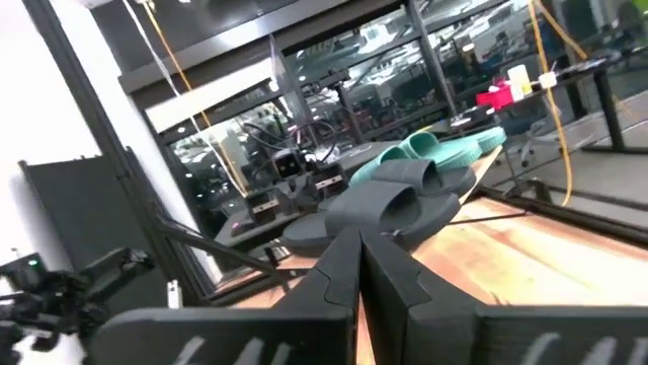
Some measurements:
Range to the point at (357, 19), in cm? About 383.8 cm
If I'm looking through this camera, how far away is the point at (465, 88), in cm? About 401.2 cm
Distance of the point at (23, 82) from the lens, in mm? About 2841 mm
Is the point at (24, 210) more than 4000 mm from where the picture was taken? Nope
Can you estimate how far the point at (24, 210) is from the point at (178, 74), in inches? About 76.2 in
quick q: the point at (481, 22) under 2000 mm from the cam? Nope
